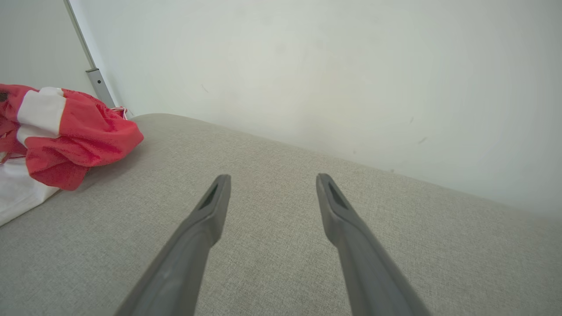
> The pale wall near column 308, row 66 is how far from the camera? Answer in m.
0.440 m
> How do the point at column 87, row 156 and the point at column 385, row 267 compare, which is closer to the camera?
the point at column 385, row 267
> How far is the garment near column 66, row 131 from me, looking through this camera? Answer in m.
0.241 m
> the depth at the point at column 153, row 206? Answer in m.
0.251 m
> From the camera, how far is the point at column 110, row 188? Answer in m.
0.276 m
